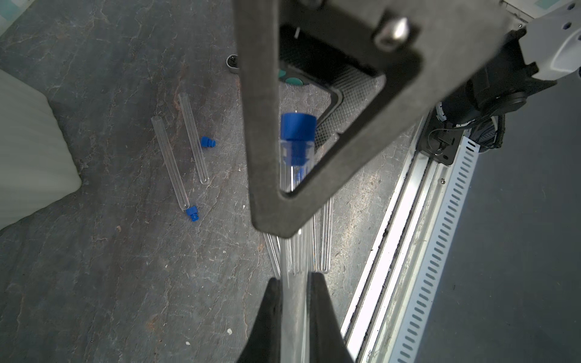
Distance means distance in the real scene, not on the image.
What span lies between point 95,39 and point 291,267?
501 millimetres

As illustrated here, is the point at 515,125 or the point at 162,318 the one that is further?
the point at 515,125

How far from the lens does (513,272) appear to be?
1.178 feet

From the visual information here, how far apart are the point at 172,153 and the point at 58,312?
0.26m

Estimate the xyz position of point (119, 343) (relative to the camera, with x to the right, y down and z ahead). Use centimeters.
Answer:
(-24.5, 22.1, 28.6)

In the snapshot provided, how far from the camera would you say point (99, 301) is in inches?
11.46

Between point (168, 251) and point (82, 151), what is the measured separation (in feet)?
0.66

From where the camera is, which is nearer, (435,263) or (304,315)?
(304,315)

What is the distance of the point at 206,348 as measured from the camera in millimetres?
295

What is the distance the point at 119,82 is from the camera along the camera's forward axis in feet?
1.12

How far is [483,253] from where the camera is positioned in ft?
1.18

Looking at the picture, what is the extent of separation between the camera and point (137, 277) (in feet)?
0.99

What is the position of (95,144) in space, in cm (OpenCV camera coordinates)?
(-31.6, -4.8, 32.3)

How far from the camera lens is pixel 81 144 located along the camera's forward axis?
1.052 feet

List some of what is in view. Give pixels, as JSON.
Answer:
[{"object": "clear test tube", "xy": [288, 174]}]

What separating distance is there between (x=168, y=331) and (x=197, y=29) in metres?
0.47

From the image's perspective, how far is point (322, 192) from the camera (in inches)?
2.55

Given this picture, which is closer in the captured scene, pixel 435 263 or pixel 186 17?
pixel 435 263
